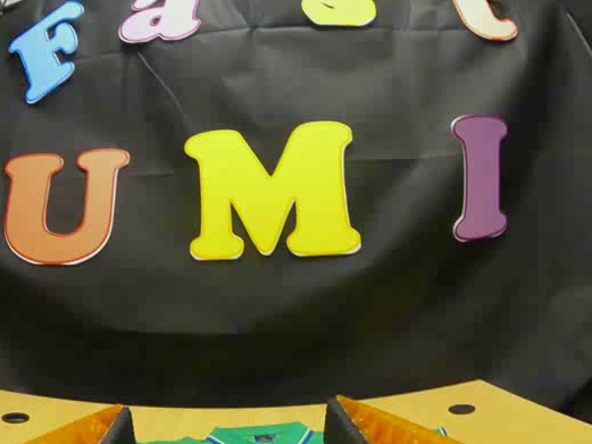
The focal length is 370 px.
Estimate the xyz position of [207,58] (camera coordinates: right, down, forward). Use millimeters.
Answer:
(-186, -426, 736)

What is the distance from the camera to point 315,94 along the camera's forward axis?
0.73 metres

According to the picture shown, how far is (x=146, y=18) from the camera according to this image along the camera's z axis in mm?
747

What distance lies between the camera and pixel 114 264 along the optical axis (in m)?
0.66

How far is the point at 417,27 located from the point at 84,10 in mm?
898

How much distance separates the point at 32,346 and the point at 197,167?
1.942 feet

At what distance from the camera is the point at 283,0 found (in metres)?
0.74

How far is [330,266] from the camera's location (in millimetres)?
690

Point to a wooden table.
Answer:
[524, 435]

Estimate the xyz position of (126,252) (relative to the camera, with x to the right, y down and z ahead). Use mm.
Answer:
(-335, 70, 666)

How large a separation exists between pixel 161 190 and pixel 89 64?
451mm

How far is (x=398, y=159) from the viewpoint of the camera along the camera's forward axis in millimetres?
725

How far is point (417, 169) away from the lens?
71.9 cm

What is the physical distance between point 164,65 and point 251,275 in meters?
0.57

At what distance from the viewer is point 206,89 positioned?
2.400 feet
